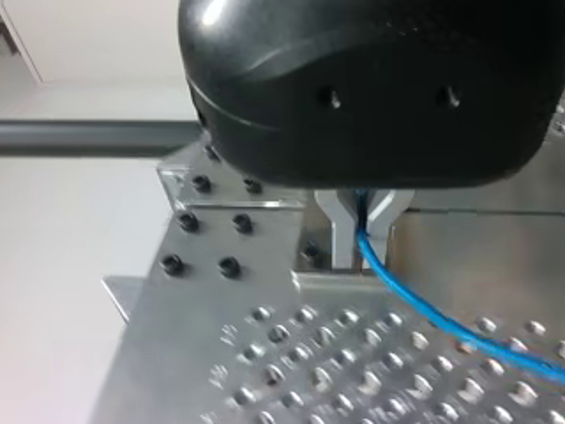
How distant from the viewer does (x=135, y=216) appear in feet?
4.298

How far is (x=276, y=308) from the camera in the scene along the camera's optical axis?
9.78 inches

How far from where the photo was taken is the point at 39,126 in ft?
1.415

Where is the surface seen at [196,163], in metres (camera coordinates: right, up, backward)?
(-0.052, 0.029, -0.332)

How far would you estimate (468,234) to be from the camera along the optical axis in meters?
0.264

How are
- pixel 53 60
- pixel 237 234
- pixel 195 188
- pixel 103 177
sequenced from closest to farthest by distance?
pixel 237 234 < pixel 195 188 < pixel 103 177 < pixel 53 60

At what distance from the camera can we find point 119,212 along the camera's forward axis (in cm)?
132.5

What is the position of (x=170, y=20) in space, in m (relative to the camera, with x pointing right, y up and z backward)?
(-0.310, 0.532, -1.542)

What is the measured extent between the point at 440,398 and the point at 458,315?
0.041 metres

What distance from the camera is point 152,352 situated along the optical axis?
24.1 centimetres

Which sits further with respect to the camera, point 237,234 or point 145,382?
point 237,234

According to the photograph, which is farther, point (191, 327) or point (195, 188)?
point (195, 188)

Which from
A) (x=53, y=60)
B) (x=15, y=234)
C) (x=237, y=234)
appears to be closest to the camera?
(x=237, y=234)

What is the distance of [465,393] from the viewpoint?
20.7cm

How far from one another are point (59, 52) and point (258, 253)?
162.7 centimetres

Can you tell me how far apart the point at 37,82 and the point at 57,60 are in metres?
0.131

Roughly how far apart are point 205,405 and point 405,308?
9.6 centimetres

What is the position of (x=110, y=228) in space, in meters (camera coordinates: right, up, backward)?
(-0.401, -0.040, -1.290)

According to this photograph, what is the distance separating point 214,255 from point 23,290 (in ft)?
3.502

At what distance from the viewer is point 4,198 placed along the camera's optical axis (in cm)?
142.4

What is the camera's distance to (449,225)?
0.270m

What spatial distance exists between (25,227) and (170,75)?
625 millimetres

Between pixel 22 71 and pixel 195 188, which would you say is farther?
pixel 22 71
